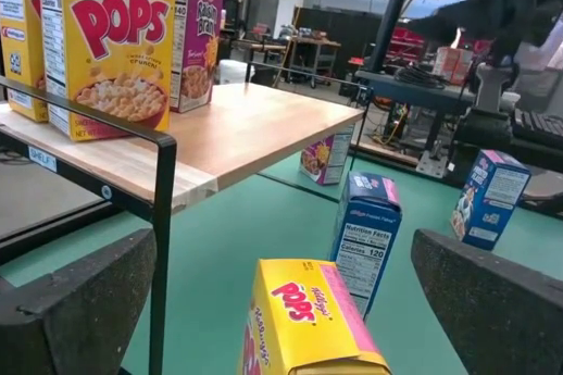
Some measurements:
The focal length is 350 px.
How much must you move, and which ways, to put your fingers on the yellow box @ x=311, y=316? (Unit: cm) Return JSON. Positive means right and up and forward.

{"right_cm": 1.4, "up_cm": -4.9, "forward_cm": 2.5}

